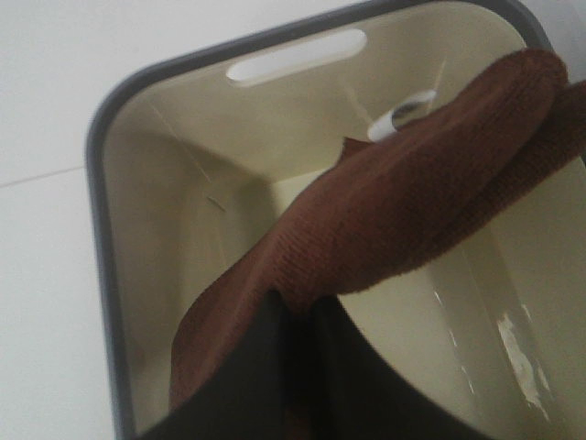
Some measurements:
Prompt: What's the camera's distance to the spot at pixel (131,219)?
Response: 10.2 inches

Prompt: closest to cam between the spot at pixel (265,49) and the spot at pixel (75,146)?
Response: the spot at pixel (265,49)

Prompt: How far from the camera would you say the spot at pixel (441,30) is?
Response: 10.6 inches

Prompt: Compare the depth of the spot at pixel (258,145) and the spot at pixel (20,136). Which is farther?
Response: the spot at pixel (20,136)

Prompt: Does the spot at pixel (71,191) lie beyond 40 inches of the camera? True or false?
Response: false

